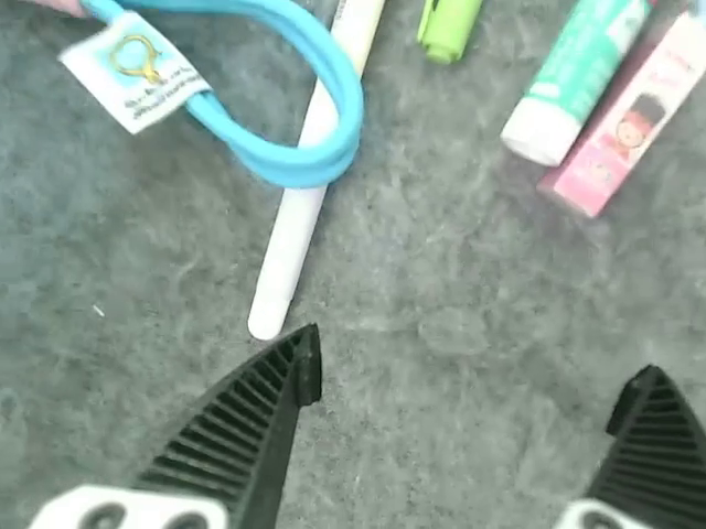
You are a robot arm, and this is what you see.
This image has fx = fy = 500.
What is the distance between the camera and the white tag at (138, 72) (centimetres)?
It's about 13.3 centimetres away.
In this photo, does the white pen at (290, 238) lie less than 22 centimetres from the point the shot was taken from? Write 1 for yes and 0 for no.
1
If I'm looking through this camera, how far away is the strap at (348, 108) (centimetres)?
Roughly 14.0 centimetres.
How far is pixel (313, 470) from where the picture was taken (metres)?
0.179 metres from the camera.
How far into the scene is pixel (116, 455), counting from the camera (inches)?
About 6.9 inches from the camera.
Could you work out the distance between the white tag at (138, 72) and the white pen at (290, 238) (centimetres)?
Best guess: 6.2 centimetres.
